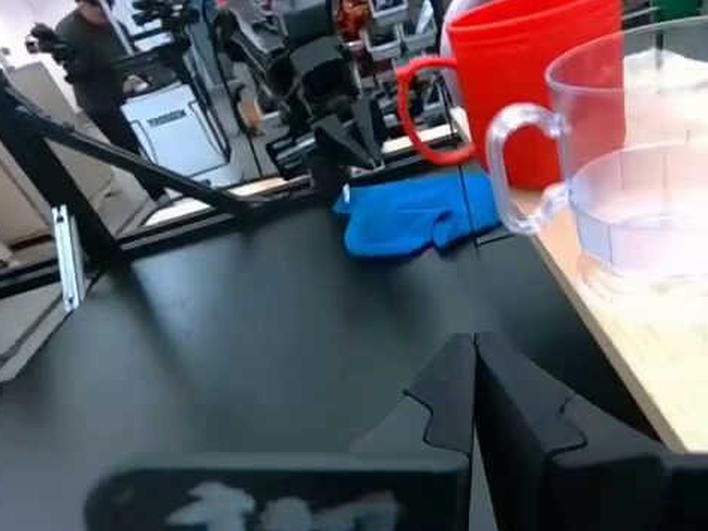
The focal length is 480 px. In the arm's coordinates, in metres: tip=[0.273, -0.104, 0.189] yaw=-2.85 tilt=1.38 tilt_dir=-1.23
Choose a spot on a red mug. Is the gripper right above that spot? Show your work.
Red mug: at (516, 33)
Going straight down, the gripper lands: below the picture
Error right in the picture ≈ 0.043 m
Error up in the picture ≈ 0.159 m
Picture right, in the arm's axes = (cos(yaw), sin(yaw)) = (cos(-2.85), sin(-2.85)) = (-0.958, -0.287)
Picture up, in the arm's axes = (-sin(yaw), cos(yaw)) = (0.287, -0.958)
Move = error right * picture right + error up * picture up = 0.043 * (-0.958, -0.287) + 0.159 * (0.287, -0.958) = (0.004, -0.165) m
Target = tip + move = (0.273, -0.104) + (0.004, -0.165) = (0.277, -0.269) m
Length of the move = sqrt(0.004^2 + (-0.165)^2) = 0.165 m
Lined up (within 0.02 m)? 0.165 >= 0.02, so no
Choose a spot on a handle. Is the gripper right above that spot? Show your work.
Handle: at (466, 149)
Going straight down, the gripper lands: below the picture
Error right in the picture ≈ 0.010 m
Error up in the picture ≈ 0.196 m
Picture right, in the arm's axes = (cos(yaw), sin(yaw)) = (cos(-2.85), sin(-2.85)) = (-0.958, -0.287)
Picture up, in the arm's axes = (-sin(yaw), cos(yaw)) = (0.287, -0.958)
Move = error right * picture right + error up * picture up = 0.010 * (-0.958, -0.287) + 0.196 * (0.287, -0.958) = (0.047, -0.191) m
Target = tip + move = (0.273, -0.104) + (0.047, -0.191) = (0.320, -0.295) m
Length of the move = sqrt(0.047^2 + (-0.191)^2) = 0.197 m
Lined up (within 0.02 m)? 0.197 >= 0.02, so no
